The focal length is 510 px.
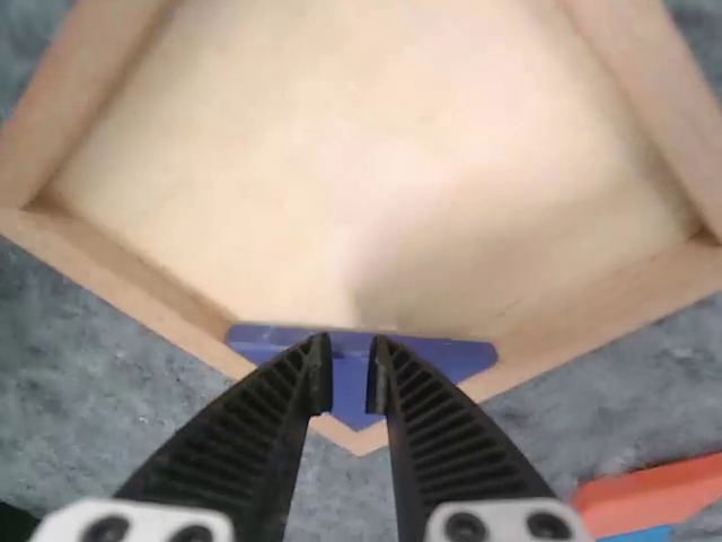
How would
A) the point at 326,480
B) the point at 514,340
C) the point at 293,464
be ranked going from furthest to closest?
the point at 326,480
the point at 514,340
the point at 293,464

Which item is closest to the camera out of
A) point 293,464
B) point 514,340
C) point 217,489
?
point 217,489

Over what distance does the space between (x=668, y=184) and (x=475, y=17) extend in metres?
0.05

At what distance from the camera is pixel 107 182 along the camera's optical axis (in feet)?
0.37

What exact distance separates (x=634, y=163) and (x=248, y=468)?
93mm

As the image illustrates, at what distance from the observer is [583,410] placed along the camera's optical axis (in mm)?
149

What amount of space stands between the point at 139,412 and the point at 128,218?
7.6 centimetres

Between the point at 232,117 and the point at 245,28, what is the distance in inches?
0.68

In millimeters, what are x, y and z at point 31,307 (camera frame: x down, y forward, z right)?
(10, 140, -93)

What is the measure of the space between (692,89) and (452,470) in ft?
0.26

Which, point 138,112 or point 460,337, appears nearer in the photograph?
point 138,112

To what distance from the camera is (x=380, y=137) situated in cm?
10.3

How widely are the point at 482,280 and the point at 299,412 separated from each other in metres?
0.05

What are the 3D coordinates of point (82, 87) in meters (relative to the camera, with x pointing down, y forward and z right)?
(-0.035, 0.097, -0.055)

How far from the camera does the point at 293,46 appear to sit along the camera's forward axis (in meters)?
0.09

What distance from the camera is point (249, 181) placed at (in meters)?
0.11

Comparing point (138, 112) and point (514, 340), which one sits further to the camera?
point (514, 340)

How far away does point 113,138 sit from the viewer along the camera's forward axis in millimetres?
107

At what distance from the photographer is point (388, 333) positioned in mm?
136

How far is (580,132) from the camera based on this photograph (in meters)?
0.10

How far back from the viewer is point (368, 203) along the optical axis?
0.11m

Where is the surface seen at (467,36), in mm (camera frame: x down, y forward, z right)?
(-42, 90, 17)

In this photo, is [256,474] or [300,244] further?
[300,244]
